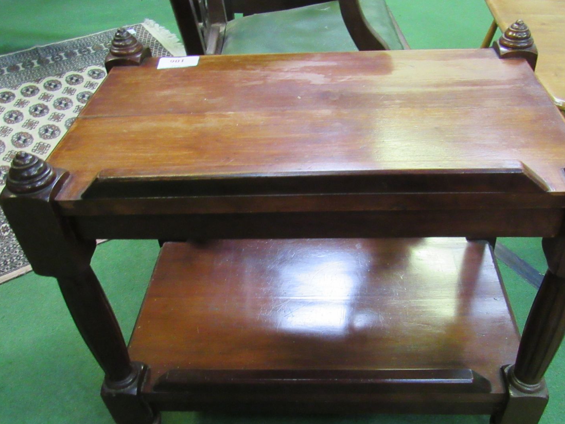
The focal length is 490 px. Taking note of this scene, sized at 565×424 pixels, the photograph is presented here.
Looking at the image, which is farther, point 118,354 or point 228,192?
point 118,354

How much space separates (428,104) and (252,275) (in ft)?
1.75

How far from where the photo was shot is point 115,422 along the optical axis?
0.97 m

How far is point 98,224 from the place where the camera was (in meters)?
0.65

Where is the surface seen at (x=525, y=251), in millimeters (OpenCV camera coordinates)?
(678, 109, 1325)

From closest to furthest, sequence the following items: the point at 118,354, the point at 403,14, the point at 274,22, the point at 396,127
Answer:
the point at 396,127, the point at 118,354, the point at 274,22, the point at 403,14

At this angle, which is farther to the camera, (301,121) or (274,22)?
(274,22)

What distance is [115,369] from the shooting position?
33.3 inches

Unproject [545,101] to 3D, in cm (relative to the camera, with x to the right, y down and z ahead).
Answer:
(41, -17, 75)

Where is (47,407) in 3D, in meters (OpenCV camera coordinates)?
(-0.49, 0.41, 1.05)

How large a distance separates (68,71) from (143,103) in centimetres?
162

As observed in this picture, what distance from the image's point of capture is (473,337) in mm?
902

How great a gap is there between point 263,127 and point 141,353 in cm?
51

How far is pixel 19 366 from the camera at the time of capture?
3.74 feet

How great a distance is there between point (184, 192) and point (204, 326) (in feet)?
1.49

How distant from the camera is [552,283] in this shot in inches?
25.9

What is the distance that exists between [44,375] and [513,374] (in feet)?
3.19

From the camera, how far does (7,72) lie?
226 cm

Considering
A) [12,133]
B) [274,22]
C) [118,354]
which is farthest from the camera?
[12,133]

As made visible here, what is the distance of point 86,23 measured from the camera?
2.76 metres

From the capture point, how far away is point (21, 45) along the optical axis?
2556mm

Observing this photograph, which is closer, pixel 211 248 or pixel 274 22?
pixel 211 248

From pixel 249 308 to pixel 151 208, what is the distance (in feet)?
1.47
